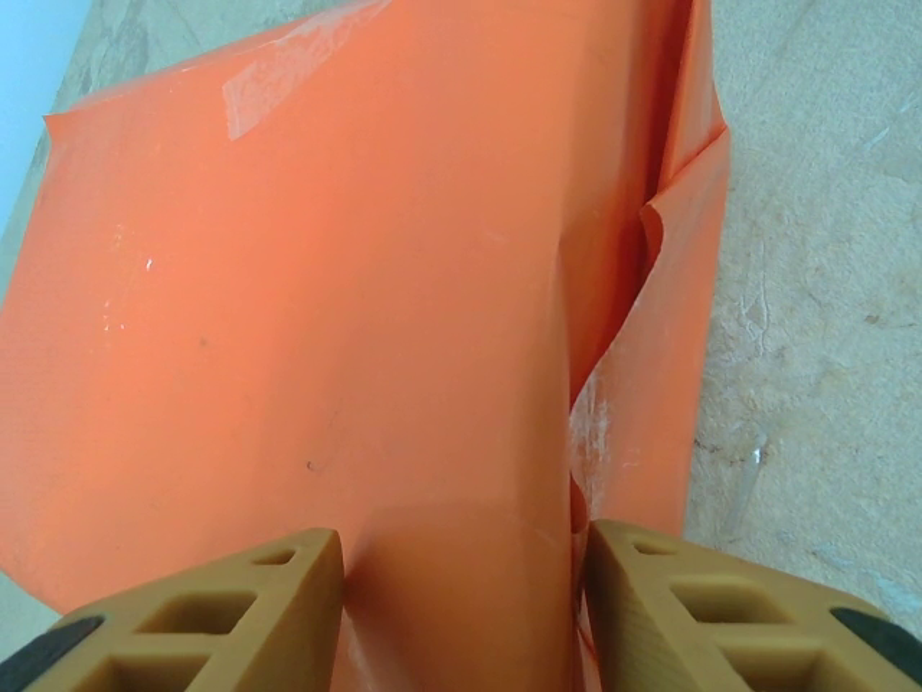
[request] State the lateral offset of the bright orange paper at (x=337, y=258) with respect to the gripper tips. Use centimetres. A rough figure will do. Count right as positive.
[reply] -2
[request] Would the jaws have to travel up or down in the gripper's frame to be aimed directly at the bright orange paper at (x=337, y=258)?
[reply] up
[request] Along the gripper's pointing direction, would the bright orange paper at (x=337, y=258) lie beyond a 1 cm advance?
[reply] yep
